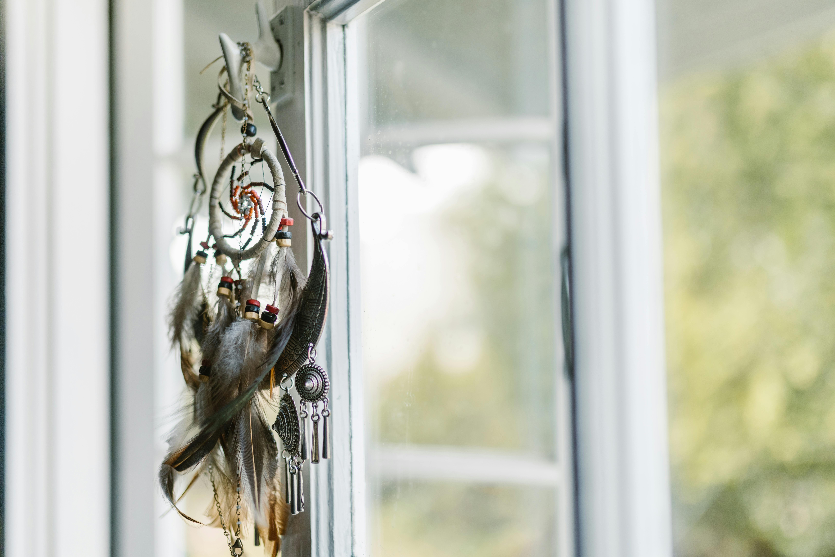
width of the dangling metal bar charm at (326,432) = 0.4 cm
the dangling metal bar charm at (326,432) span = 3.0 cm
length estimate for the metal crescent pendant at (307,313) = 7.9 cm
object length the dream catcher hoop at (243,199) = 7.0 cm
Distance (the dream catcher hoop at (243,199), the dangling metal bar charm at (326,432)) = 13.8 cm
